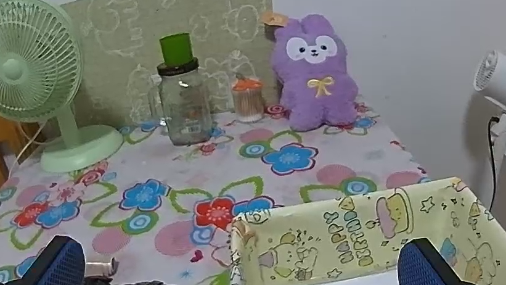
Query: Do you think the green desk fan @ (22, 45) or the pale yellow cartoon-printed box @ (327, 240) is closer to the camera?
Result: pale yellow cartoon-printed box
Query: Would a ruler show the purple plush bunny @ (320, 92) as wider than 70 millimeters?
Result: yes
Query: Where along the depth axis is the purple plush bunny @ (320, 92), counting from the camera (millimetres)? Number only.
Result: 623
